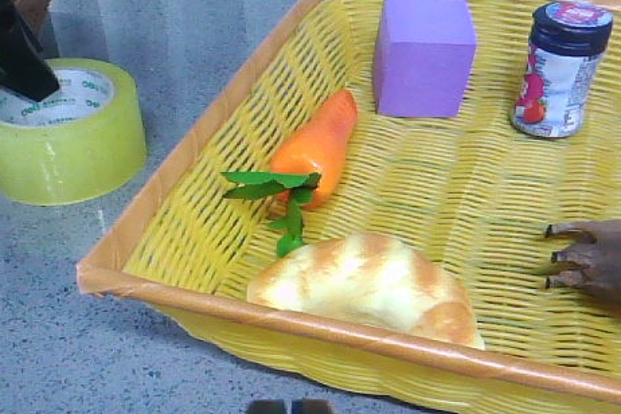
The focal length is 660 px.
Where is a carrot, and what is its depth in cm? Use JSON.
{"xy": [316, 147], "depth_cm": 38.4}
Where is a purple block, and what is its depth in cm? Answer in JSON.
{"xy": [428, 36], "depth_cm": 43.7}
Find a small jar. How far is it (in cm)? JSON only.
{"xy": [570, 32], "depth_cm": 41.1}
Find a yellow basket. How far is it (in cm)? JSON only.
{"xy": [469, 188], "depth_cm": 42.3}
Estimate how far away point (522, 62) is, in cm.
50.2
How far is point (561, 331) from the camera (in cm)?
33.2
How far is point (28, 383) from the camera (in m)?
0.322
